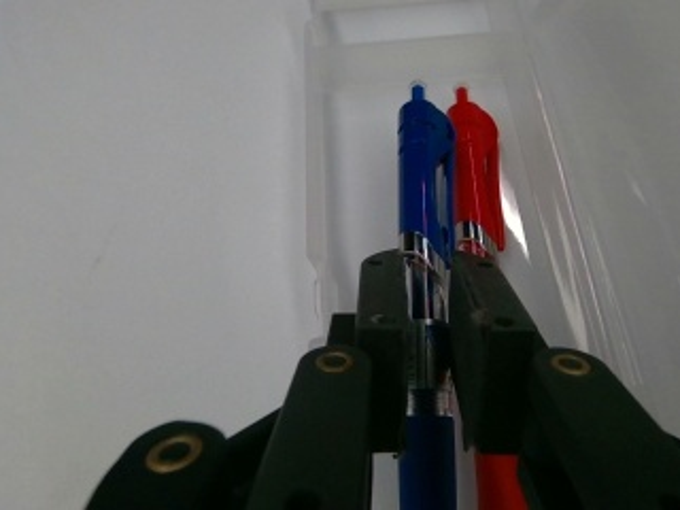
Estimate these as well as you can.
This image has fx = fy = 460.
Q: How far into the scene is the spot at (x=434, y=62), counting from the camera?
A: 169 millimetres
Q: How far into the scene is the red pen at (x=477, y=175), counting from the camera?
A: 121 millimetres
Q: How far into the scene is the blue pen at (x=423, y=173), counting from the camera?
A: 117 millimetres
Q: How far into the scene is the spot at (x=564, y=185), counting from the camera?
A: 143 millimetres
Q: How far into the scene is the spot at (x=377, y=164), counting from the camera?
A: 155 millimetres
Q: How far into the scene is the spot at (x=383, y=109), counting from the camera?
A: 163 millimetres
